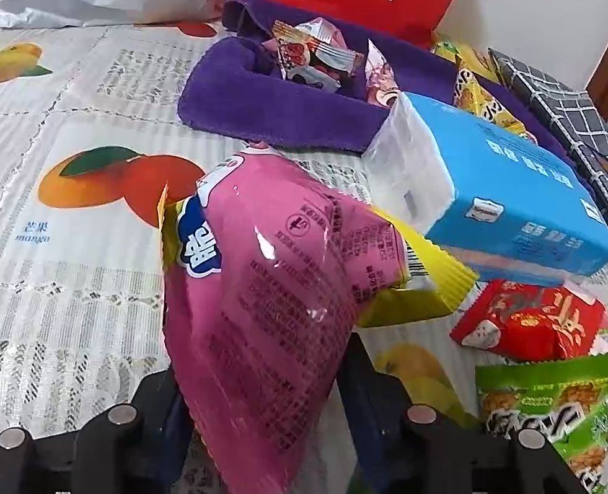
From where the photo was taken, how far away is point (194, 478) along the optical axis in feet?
0.304

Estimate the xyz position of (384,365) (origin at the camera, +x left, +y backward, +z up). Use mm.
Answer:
(-33, -145, -47)

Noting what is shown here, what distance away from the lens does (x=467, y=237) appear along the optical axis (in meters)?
0.162

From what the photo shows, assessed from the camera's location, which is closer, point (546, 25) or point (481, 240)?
point (481, 240)

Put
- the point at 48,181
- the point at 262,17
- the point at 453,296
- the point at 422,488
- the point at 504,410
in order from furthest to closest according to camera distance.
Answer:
1. the point at 262,17
2. the point at 48,181
3. the point at 504,410
4. the point at 453,296
5. the point at 422,488

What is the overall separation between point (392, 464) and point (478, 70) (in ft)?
1.591

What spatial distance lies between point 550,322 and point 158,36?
0.344 m

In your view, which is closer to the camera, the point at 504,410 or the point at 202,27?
the point at 504,410

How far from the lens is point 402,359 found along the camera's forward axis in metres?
0.150

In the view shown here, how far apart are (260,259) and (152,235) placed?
92 mm

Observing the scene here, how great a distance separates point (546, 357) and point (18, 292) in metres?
0.214

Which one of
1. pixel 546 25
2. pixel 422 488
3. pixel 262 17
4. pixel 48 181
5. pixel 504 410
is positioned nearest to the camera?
pixel 422 488

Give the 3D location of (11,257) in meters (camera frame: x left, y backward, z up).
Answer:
(0.115, -0.118, -0.004)

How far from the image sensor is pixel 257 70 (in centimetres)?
23.5

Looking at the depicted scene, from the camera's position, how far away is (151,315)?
0.415ft

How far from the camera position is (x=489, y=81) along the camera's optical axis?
398 mm

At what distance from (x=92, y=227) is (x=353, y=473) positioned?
0.450 ft

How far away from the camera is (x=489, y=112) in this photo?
289 mm

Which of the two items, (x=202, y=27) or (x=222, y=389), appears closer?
(x=222, y=389)

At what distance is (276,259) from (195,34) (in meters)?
0.314

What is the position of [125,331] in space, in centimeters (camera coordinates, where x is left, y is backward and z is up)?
(6.1, -11.9, -3.0)

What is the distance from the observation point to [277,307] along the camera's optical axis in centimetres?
7.5

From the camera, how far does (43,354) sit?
0.334 feet
